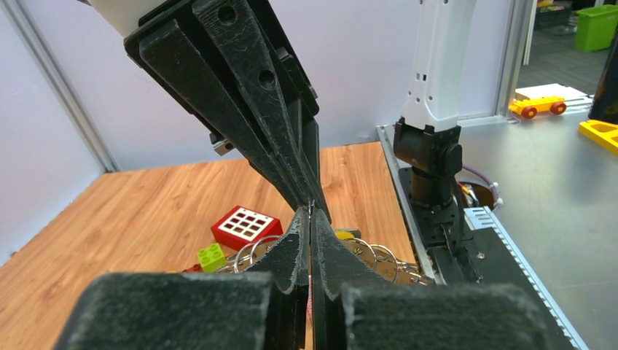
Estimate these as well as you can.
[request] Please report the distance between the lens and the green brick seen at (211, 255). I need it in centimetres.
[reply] Depth: 43.4 cm.
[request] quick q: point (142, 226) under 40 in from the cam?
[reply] yes
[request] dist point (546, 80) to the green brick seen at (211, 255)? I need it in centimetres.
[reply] 350.1 cm
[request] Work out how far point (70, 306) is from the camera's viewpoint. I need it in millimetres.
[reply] About 454 mm from the camera.
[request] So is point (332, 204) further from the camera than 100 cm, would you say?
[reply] no
